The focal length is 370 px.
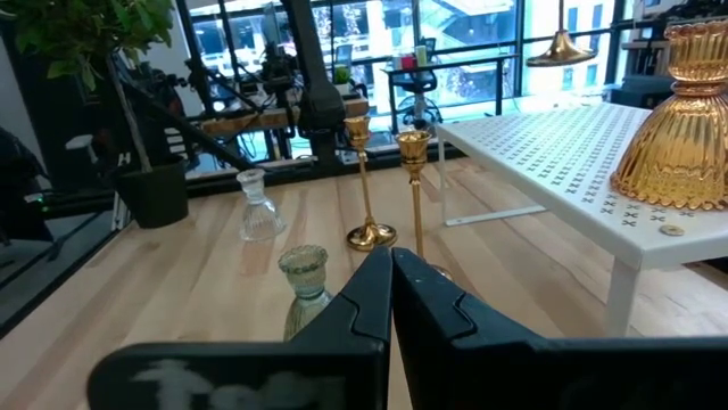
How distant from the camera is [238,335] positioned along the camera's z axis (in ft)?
1.131

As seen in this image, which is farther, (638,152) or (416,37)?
(416,37)

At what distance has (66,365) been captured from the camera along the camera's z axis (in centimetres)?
33.3

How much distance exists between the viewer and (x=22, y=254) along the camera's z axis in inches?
22.45

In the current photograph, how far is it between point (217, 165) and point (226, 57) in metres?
2.886

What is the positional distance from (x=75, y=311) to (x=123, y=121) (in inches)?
12.95

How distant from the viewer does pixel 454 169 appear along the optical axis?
2.359 feet

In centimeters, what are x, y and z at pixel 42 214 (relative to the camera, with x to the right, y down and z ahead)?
(-60.8, 2.0, 69.3)

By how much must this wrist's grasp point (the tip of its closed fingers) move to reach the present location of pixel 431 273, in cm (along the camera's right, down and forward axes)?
(0.5, -0.2, -2.3)

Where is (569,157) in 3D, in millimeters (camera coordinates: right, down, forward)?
(165, -37, 293)

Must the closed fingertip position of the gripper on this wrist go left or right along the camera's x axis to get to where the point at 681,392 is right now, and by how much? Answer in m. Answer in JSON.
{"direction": "right", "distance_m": 0.021}

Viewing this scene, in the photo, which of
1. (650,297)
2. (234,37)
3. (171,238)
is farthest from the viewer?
(234,37)

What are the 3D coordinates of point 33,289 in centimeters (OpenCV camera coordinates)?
(-41.8, 10.9, 46.4)

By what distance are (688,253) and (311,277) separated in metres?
0.217

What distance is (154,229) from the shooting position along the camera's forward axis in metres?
0.609

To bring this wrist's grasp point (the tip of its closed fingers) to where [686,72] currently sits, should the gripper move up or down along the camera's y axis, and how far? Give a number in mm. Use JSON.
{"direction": "up", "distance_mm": 90}

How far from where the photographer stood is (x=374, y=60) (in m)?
3.594

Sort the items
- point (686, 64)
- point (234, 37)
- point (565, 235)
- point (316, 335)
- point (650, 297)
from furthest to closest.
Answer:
point (234, 37), point (565, 235), point (650, 297), point (686, 64), point (316, 335)

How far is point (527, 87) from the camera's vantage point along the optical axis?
385.2 centimetres

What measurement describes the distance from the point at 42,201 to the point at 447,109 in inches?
135.09

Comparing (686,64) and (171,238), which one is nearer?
(686,64)

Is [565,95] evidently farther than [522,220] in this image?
Yes

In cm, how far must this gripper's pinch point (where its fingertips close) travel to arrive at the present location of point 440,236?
38.0

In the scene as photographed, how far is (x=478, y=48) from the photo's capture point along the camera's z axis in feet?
11.845

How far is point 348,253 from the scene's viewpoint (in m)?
0.464

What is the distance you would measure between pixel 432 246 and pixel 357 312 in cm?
40.0

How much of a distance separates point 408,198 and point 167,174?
15.74 inches
